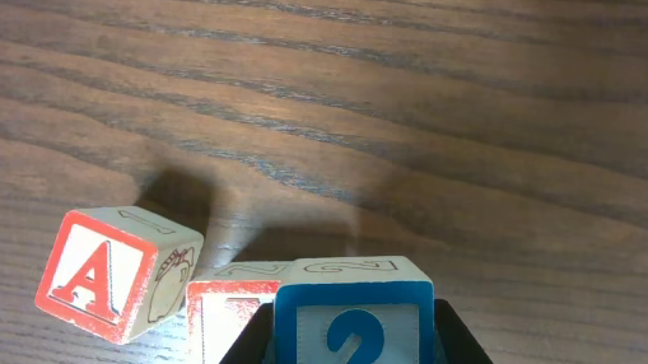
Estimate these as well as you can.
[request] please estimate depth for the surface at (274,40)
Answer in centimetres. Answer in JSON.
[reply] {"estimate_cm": 14.3}
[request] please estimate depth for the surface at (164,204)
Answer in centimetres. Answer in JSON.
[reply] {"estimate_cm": 14.7}
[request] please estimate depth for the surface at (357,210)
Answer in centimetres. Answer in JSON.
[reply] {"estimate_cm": 13.7}
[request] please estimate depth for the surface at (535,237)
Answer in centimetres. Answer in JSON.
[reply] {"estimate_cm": 12.9}
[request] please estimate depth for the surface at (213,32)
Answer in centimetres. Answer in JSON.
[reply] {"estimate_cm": 14.6}
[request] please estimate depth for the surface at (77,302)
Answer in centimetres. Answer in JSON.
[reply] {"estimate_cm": 11.8}
